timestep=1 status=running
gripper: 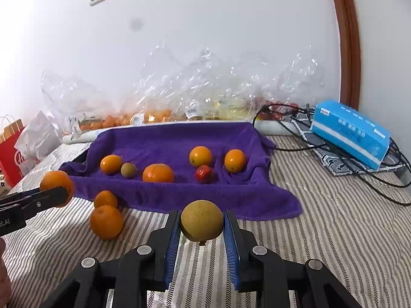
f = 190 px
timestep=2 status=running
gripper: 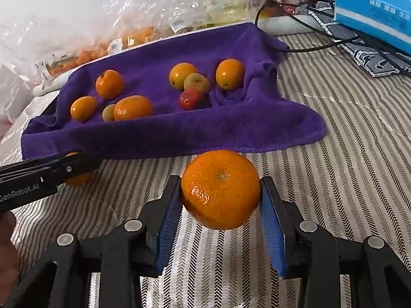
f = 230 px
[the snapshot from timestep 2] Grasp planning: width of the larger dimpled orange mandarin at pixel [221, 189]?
3.7 centimeters
